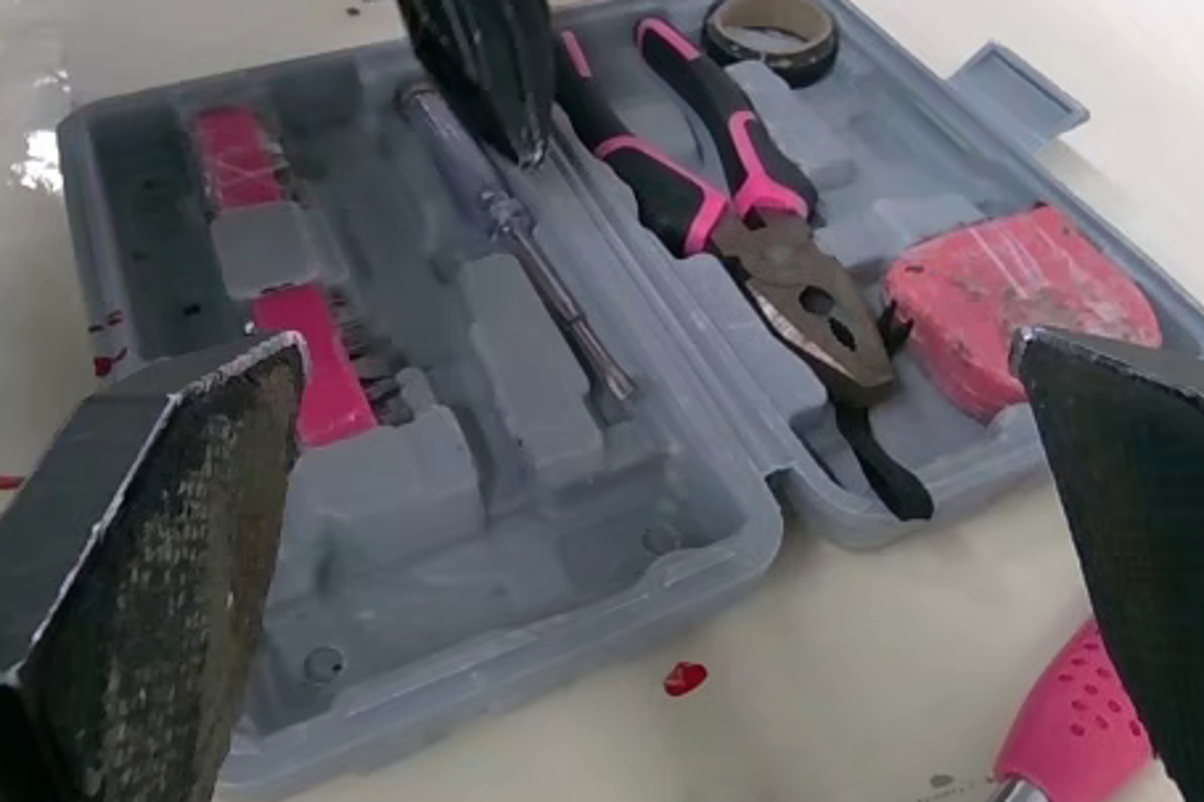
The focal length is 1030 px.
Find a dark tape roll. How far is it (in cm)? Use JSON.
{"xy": [781, 30], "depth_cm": 33.6}
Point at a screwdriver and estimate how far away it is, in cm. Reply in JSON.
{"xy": [474, 183], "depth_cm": 27.6}
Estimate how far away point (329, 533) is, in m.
0.205
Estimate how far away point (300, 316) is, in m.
0.236
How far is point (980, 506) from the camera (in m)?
0.227
